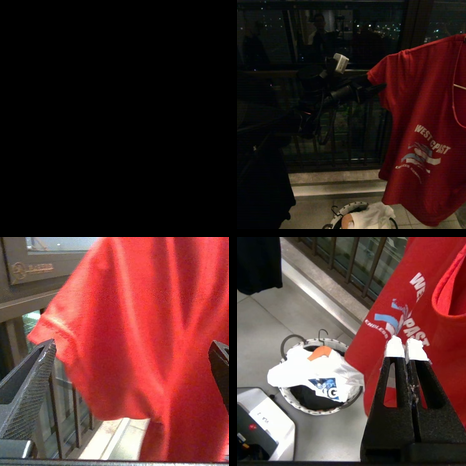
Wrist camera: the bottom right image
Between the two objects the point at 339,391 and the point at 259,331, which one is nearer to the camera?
the point at 339,391

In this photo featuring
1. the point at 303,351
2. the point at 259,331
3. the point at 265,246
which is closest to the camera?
the point at 265,246

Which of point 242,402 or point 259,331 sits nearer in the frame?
point 242,402

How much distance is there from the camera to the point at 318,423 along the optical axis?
1104 mm

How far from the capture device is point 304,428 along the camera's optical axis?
1089mm

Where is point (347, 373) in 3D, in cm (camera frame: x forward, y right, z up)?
(94.9, -1.1, -10.1)

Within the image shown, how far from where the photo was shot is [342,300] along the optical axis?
123.8 centimetres

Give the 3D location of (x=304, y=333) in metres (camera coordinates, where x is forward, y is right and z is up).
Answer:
(1.439, -0.304, 0.121)

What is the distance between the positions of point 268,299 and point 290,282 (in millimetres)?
201

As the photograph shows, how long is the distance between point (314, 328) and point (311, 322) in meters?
0.06

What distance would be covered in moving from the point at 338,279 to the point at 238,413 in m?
0.86

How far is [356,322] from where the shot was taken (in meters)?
1.28

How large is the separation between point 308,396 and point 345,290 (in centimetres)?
65.9

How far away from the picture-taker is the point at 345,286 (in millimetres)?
1247

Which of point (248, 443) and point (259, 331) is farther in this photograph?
point (259, 331)

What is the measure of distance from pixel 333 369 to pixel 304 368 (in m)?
0.13

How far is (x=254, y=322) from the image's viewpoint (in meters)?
1.43

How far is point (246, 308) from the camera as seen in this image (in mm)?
1457

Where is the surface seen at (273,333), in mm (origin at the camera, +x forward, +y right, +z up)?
(1415, -490, 119)

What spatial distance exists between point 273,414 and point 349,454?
1.417 ft

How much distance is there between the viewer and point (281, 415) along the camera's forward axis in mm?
979

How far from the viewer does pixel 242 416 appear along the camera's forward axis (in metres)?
0.97

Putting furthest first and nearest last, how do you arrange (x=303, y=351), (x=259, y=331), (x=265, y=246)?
(x=259, y=331) → (x=303, y=351) → (x=265, y=246)
